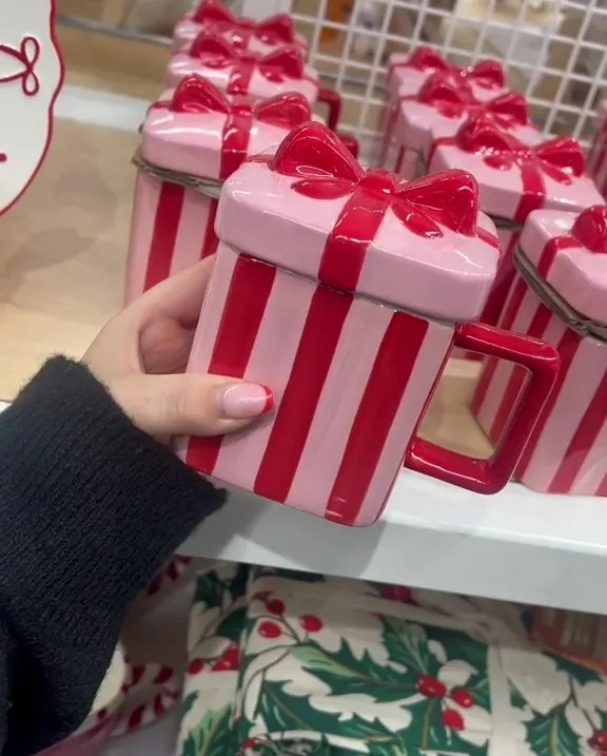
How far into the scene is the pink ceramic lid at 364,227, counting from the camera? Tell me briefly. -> 45.0 centimeters, roughly.
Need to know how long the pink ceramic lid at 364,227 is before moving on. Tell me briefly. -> 9.3 centimeters or so.
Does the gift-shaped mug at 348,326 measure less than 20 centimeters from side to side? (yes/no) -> Yes.
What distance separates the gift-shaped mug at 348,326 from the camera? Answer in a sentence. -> The gift-shaped mug at 348,326 sits about 46.4 centimeters away.
